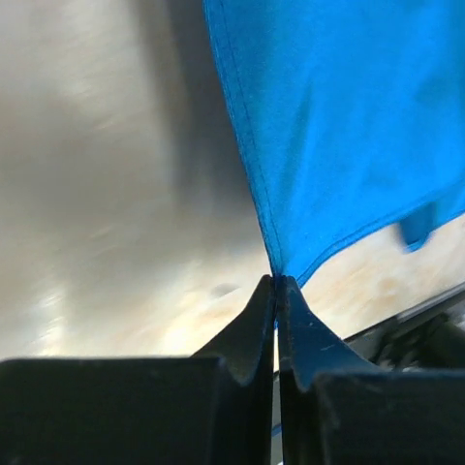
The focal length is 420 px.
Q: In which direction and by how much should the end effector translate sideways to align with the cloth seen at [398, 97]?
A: Right by 2.1 inches.
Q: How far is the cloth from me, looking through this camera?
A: 7.4 inches.
